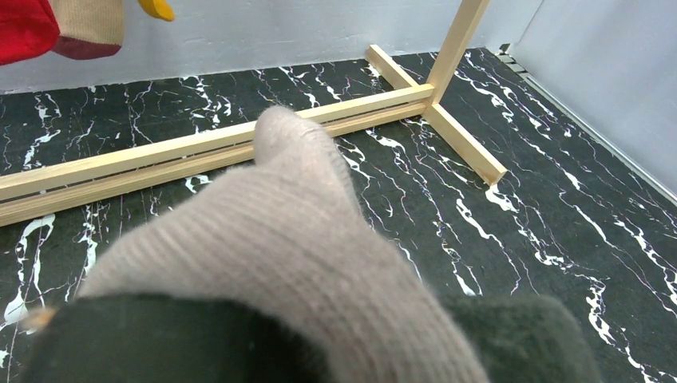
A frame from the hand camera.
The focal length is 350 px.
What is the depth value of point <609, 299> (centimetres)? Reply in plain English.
32.9 cm, roughly.
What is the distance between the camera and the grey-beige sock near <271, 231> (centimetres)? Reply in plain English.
The grey-beige sock near <271, 231> sits about 6.6 cm away.
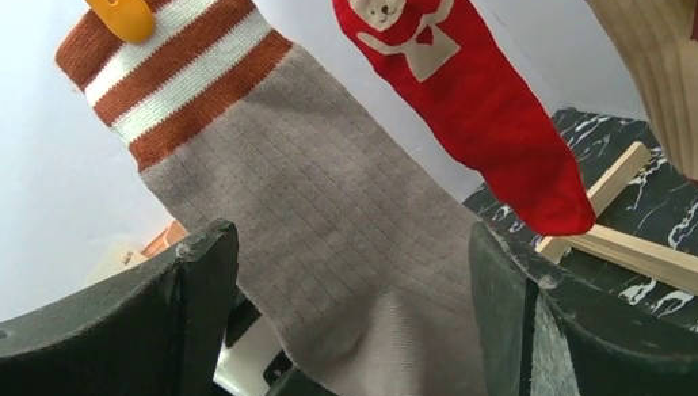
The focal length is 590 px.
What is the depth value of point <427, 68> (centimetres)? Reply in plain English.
35.0 cm, roughly.
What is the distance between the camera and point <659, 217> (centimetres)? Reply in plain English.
Point <659, 217> sits about 56.0 cm away.
